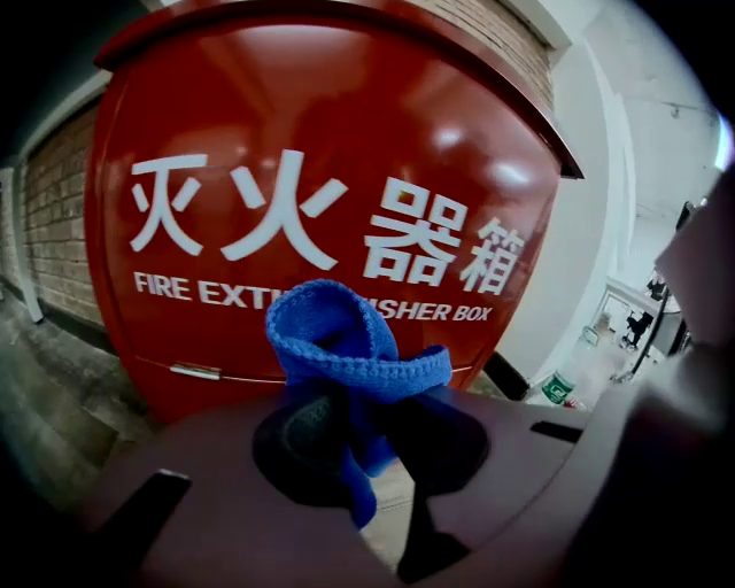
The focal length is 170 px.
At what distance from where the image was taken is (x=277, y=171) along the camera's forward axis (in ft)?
0.558

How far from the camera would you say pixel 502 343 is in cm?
55.2

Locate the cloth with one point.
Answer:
[343,343]

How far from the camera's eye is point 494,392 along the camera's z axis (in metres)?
0.500

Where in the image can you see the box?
(309, 172)
